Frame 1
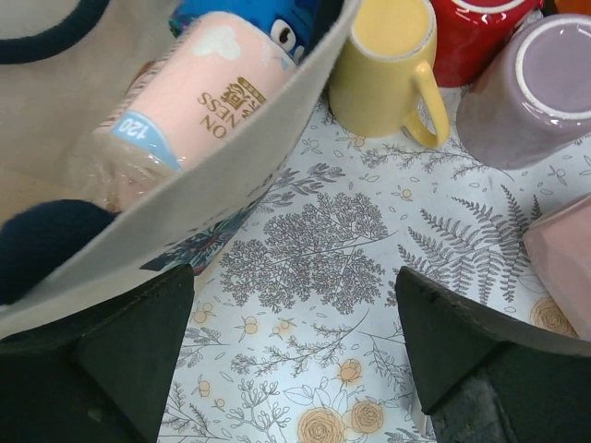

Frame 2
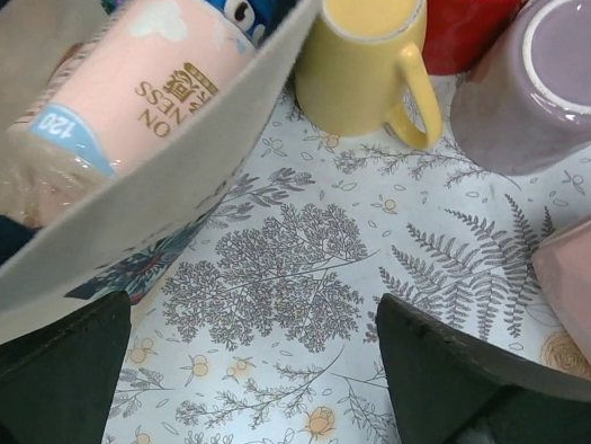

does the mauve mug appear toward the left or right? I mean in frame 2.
right
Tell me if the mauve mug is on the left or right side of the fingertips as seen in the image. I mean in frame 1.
right
